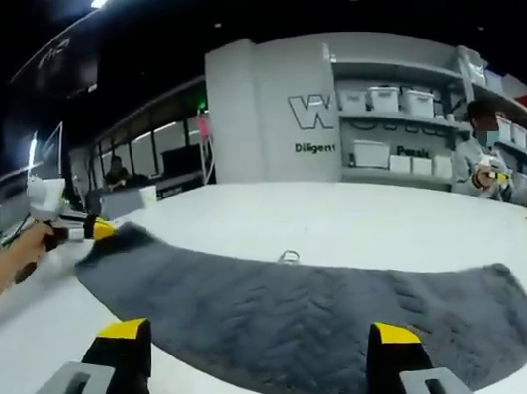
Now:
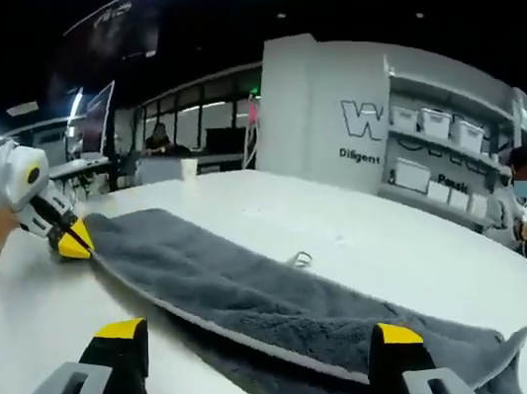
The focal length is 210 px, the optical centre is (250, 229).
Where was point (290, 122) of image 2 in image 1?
[241, 130]
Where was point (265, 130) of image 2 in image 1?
[219, 142]
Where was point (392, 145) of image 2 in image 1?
[345, 130]
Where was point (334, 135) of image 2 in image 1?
[287, 133]
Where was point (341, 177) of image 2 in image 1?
[302, 171]
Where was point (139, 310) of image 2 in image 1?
hidden
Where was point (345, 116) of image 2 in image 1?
[294, 111]
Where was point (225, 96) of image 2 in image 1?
[174, 116]
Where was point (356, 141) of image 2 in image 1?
[309, 134]
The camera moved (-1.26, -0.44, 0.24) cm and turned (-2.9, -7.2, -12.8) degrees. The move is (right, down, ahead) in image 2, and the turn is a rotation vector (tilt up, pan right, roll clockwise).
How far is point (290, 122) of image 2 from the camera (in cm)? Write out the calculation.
In image 1: (241, 130)
Lens distortion: too large to triangulate
Estimated depth ≈ 236.3 cm
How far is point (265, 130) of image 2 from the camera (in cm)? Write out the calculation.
In image 1: (219, 142)
Lens distortion: too large to triangulate
Estimated depth ≈ 253.6 cm
